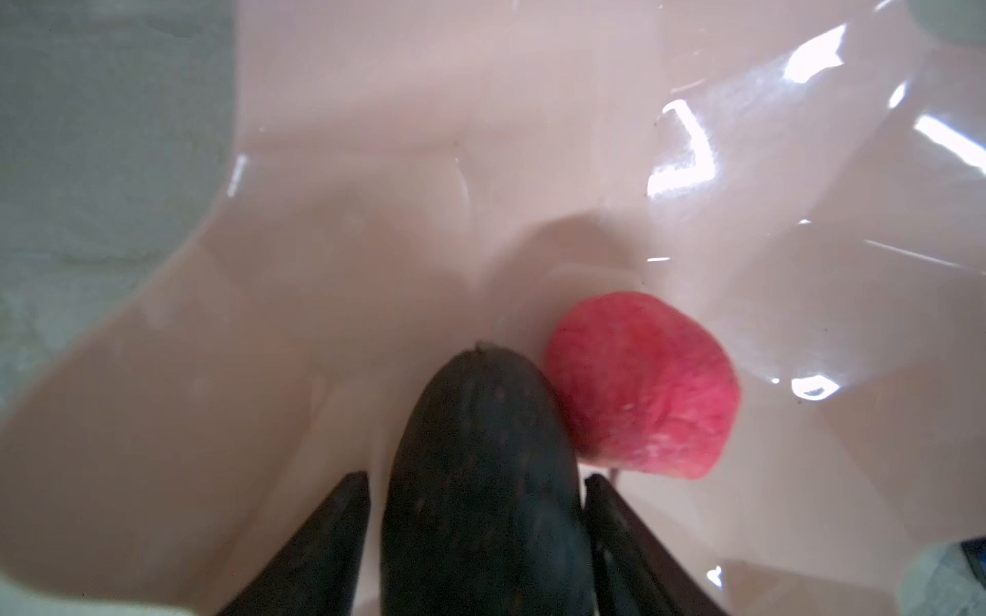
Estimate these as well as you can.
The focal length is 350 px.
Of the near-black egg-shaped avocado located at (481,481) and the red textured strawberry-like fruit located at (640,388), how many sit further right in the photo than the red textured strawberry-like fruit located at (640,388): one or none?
None

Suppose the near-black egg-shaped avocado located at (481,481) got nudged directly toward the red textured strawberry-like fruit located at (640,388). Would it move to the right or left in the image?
Right

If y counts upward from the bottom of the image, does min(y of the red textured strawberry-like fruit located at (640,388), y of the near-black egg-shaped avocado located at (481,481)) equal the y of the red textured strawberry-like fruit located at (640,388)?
No

